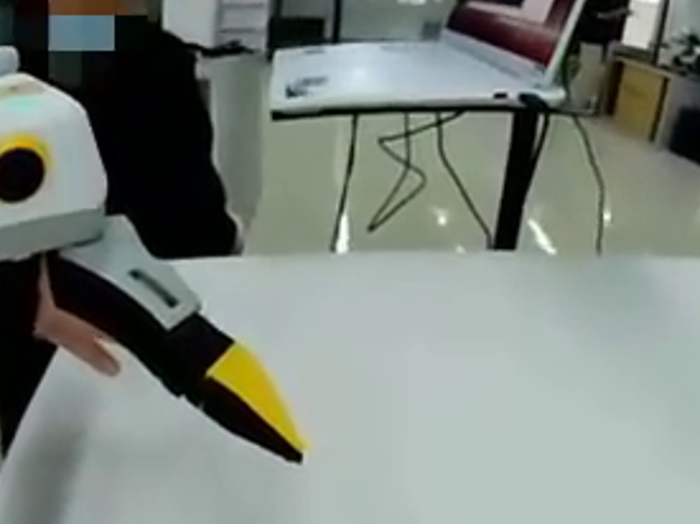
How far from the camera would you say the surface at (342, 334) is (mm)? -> It's roughly 377mm from the lens.
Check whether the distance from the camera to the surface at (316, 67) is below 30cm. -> No
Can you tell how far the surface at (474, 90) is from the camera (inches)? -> About 17.7in.
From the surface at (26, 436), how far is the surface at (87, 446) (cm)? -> approx 5.0cm
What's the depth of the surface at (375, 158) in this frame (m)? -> 3.243m from the camera.
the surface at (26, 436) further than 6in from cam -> Yes
